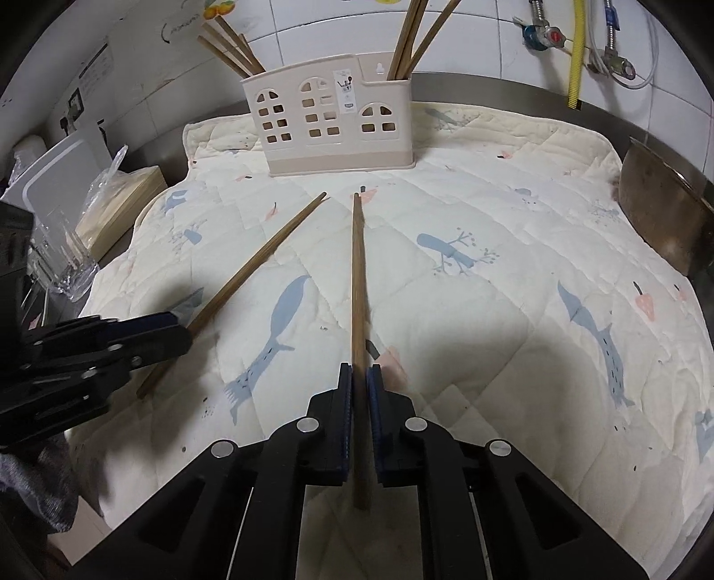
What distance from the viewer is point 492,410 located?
4.26 inches

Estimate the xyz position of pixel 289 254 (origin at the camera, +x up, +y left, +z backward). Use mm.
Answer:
(38, 51, -205)

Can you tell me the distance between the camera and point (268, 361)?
14.3cm

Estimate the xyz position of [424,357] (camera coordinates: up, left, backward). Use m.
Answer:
(-0.027, -0.034, -0.133)

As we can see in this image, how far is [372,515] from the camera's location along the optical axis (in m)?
0.09

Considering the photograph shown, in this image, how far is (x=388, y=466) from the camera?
0.06 meters

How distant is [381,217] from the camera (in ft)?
0.72

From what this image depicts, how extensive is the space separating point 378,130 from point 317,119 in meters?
0.07

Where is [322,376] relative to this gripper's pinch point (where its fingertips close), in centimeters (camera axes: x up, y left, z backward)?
(0.0, 1.8, -0.4)

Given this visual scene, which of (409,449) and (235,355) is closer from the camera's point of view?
(409,449)

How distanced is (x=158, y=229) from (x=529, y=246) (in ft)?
1.35

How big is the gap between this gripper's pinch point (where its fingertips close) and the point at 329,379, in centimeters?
1.5

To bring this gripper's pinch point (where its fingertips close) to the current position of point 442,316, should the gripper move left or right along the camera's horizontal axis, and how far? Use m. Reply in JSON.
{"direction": "right", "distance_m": 0.047}

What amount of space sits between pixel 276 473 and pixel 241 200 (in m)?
0.31

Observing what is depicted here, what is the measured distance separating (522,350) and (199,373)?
186 millimetres

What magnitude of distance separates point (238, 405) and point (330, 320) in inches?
2.80

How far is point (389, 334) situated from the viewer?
0.14 metres

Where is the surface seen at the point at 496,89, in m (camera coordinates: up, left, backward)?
(0.300, -0.196, -0.260)

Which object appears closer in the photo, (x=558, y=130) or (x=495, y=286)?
(x=495, y=286)

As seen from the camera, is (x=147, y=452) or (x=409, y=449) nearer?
(x=409, y=449)

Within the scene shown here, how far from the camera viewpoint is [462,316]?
0.15m

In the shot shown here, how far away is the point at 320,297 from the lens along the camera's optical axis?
16.9 cm

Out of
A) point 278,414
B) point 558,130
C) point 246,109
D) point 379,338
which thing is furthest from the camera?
point 246,109

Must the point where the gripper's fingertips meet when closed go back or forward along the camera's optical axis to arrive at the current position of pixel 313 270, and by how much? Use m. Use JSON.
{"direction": "forward", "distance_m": 0.058}

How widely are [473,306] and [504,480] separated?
112 mm

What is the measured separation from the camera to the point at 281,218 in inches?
9.64

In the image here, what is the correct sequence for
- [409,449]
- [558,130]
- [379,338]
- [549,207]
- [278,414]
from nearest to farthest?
[409,449] < [278,414] < [379,338] < [549,207] < [558,130]
